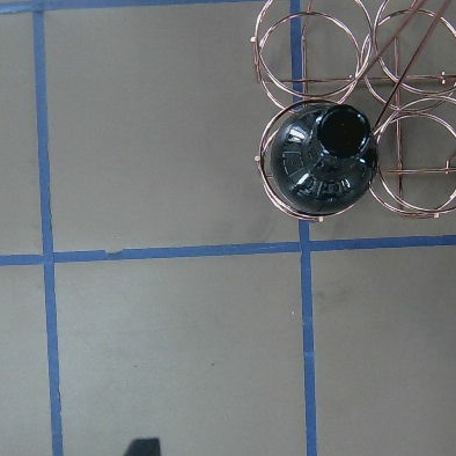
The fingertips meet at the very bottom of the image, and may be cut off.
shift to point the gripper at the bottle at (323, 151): Right by 0.008 meters, then up by 0.096 meters.
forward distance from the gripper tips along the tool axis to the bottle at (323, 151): 0.106 meters.
